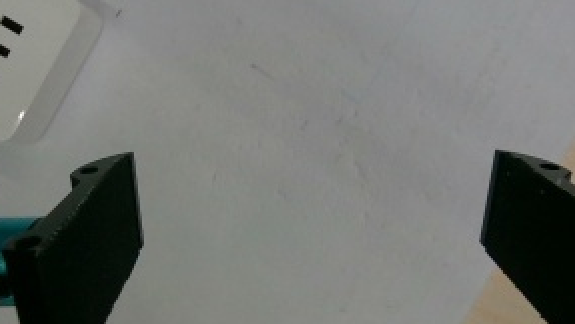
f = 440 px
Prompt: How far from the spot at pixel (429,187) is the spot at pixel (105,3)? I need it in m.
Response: 0.219 m

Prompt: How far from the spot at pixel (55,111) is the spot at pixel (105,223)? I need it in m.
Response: 0.196 m

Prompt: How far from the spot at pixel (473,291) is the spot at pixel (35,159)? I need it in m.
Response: 0.273 m

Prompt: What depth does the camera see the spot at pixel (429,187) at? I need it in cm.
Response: 26.2 cm

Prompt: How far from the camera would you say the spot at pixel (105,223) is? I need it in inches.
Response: 3.3 in

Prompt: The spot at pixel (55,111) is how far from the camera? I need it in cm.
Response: 24.5 cm

